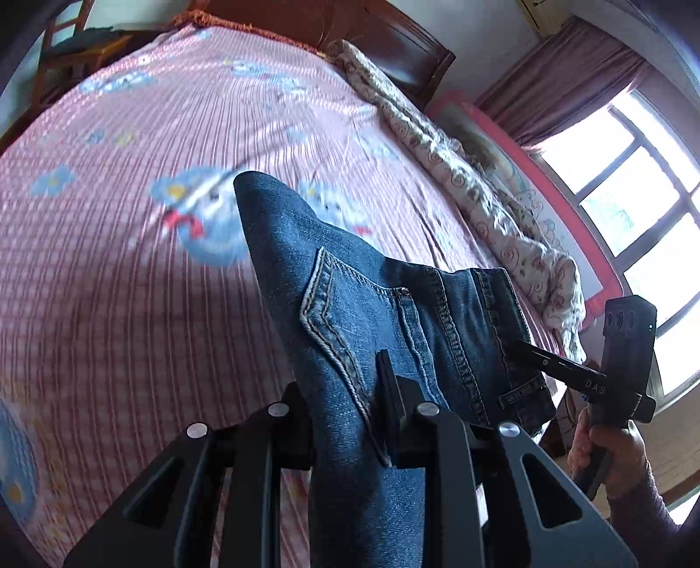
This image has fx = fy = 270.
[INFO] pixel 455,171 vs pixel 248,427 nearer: Pixel 248,427
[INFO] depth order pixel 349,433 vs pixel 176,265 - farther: Pixel 176,265
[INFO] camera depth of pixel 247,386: 0.171 m
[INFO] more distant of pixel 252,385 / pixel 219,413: Pixel 252,385
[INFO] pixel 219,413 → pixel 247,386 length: 0.029 m
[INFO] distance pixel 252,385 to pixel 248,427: 0.116 m
